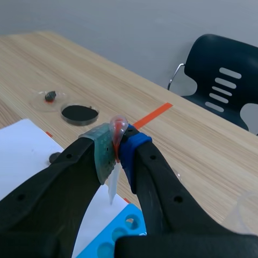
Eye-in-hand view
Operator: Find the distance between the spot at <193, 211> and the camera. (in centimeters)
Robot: 6.1 cm
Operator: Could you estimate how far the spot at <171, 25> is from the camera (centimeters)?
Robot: 110.4 cm
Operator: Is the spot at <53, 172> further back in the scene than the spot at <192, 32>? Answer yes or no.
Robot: no
